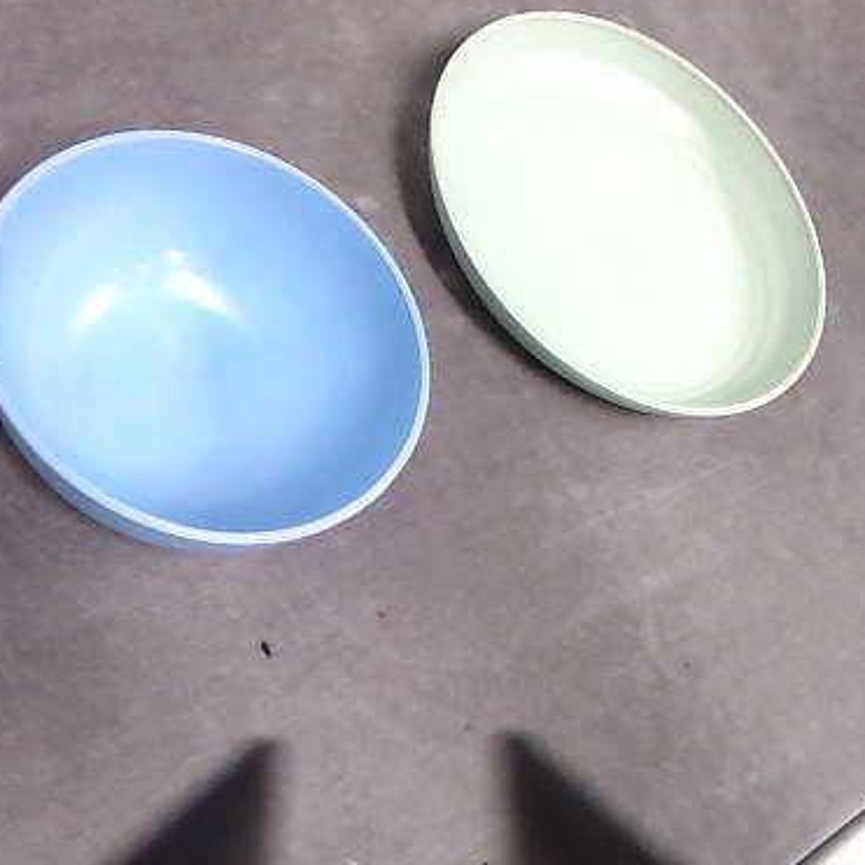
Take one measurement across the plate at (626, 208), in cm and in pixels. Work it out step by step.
Physical size ≈ 20.1 cm
Edges: (449, 60), (799, 378)
Size in the image = sqrt((799 - 449)^2 + (378 - 60)^2) = 473 px
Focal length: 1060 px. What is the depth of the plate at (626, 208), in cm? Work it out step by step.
Depth = focal length * physical size / size in the image = 1060 * 20.1 / 473 = 45.0 cm
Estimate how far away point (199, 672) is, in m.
0.328
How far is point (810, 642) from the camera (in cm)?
44.0
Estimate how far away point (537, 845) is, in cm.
9.5
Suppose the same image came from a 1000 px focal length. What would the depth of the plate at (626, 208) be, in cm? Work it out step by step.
Depth = focal length * physical size / size in the image = 1000 * 20.1 / 473 = 42.5 cm
